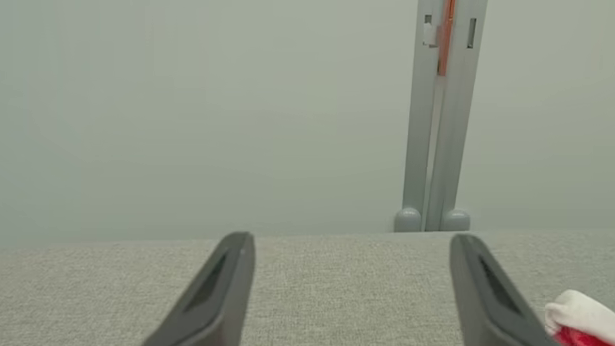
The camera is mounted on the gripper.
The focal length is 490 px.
(1) Depth reading at the grey metal post located at (464, 79)? Roughly is fine. If it isn't there, say "missing".
Solution: 62 cm
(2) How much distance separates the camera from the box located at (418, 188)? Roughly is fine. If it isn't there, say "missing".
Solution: missing
(3) Which is closer to the camera if you compare the spot at (423, 332) and the spot at (489, 0)?
Solution: the spot at (423, 332)
